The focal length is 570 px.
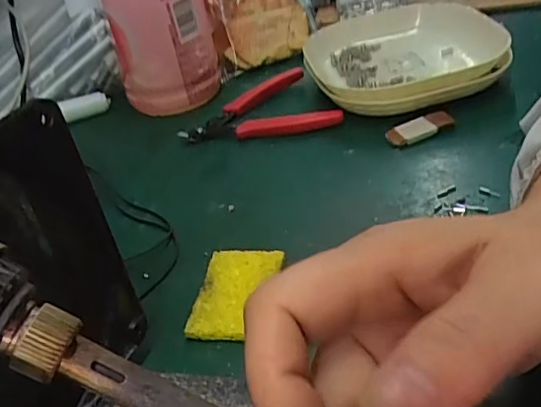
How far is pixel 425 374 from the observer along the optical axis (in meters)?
0.12

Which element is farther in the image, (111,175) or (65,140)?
(111,175)

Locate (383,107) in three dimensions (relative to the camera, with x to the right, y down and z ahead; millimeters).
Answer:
(77, -66, 385)

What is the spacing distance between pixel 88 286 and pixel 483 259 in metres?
0.16

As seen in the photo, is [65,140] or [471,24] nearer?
[65,140]

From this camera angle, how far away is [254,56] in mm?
499

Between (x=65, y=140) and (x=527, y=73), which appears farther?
(x=527, y=73)

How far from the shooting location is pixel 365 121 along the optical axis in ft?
1.31

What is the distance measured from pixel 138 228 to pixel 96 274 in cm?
11.3

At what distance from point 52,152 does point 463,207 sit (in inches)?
8.40

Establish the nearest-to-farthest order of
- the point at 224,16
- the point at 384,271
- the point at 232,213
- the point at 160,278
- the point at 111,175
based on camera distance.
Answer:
the point at 384,271
the point at 160,278
the point at 232,213
the point at 111,175
the point at 224,16

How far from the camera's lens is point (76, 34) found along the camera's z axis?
1.577ft

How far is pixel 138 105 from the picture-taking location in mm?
465

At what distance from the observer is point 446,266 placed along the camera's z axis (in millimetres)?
152

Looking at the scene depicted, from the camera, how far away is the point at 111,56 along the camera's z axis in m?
0.48

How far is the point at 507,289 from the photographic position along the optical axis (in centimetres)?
13.9

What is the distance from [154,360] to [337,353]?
12.6cm

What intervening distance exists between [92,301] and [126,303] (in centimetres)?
1.5

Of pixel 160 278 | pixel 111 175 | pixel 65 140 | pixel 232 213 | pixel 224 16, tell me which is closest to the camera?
pixel 65 140

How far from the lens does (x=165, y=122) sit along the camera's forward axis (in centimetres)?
45.0

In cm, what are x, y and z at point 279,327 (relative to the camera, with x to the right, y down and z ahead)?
(0.2, 3.2, 14.5)

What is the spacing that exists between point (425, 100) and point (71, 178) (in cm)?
25.8

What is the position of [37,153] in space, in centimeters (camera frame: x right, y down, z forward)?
(-8.3, -1.8, 20.2)
